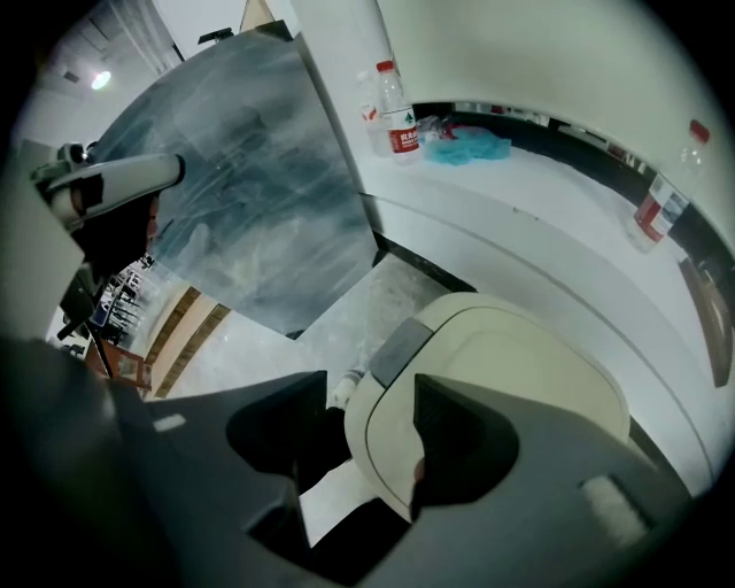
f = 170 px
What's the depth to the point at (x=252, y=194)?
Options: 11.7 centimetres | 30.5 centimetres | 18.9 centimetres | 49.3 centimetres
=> 30.5 centimetres
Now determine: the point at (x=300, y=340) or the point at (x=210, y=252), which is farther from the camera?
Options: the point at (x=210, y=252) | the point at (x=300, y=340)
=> the point at (x=300, y=340)
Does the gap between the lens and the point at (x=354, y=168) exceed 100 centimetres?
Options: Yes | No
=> No
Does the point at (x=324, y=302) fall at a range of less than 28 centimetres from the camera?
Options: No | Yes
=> No
